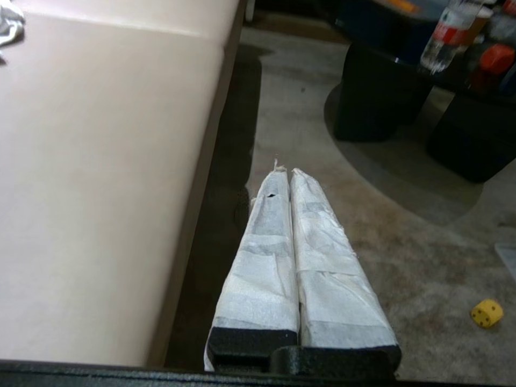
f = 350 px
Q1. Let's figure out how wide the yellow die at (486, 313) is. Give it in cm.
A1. 7.1

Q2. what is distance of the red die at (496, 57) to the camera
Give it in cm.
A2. 81.6

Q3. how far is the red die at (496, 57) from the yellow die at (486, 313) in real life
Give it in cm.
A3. 61.2

